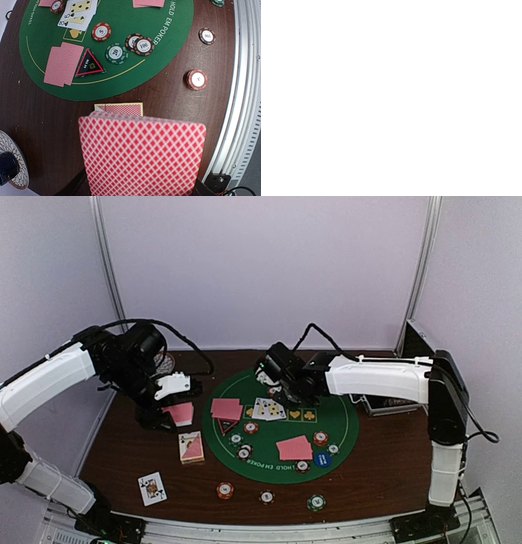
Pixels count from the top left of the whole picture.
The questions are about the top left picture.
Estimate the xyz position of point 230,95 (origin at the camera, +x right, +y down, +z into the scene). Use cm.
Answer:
(20.8, -1.5, 24.7)

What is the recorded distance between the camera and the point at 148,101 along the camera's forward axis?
263 millimetres

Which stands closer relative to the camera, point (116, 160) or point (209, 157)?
point (116, 160)

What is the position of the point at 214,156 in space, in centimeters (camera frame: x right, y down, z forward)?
(18.3, 12.4, 25.8)

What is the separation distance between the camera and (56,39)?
26.8 cm

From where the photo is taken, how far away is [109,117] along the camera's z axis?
0.217 ft

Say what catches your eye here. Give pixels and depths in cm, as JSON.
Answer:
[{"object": "red triangle", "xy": [89, 65], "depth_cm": 25.4}]

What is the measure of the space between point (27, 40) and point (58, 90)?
19.2 cm

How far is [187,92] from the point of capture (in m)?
0.256

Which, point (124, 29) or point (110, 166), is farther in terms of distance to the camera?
point (124, 29)

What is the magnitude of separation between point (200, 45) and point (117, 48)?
0.557ft

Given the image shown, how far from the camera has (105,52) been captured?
0.853 ft

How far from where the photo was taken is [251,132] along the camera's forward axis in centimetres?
24.3

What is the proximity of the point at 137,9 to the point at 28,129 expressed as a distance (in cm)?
40.4

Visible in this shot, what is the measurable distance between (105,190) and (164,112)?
208 millimetres

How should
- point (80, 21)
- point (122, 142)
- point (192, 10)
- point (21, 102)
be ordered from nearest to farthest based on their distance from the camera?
point (122, 142)
point (192, 10)
point (80, 21)
point (21, 102)

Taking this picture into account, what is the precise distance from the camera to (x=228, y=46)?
0.787 feet

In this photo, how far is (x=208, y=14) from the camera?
238 millimetres
